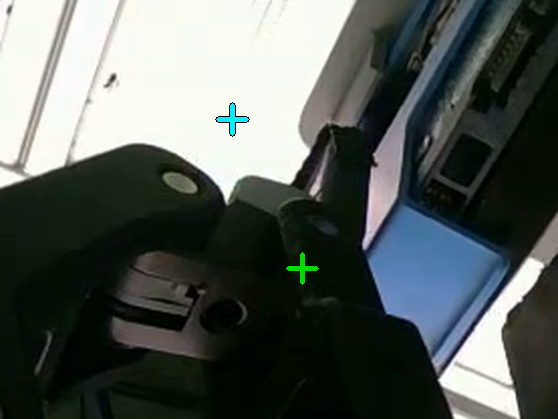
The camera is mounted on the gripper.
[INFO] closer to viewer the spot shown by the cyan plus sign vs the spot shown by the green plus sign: the spot shown by the green plus sign
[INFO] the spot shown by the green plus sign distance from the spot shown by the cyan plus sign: 195 mm
